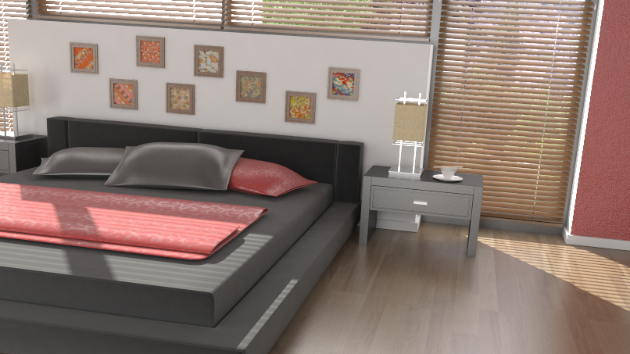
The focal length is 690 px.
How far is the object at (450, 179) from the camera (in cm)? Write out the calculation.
Opposite edges: (432, 176), (462, 179)
Actual size: about 18.1 cm
Apparent size = sqrt((462 - 432)^2 + (179 - 176)^2) = 30 px
Distance from the camera = focal length * actual size / apparent size = 690 * 18.1 / 30 = 416.3 cm
